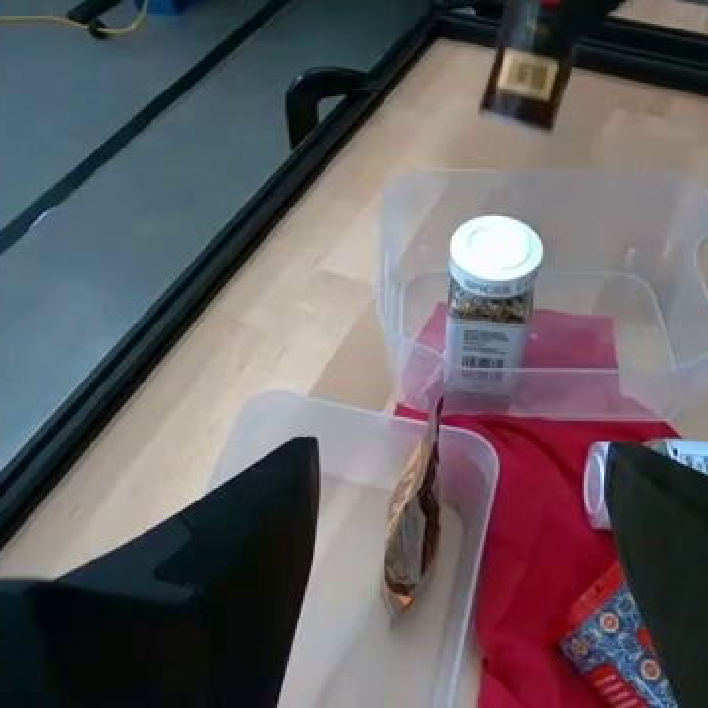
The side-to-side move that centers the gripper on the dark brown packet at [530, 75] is 7.1 cm right.
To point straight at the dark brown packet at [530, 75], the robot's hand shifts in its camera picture up.
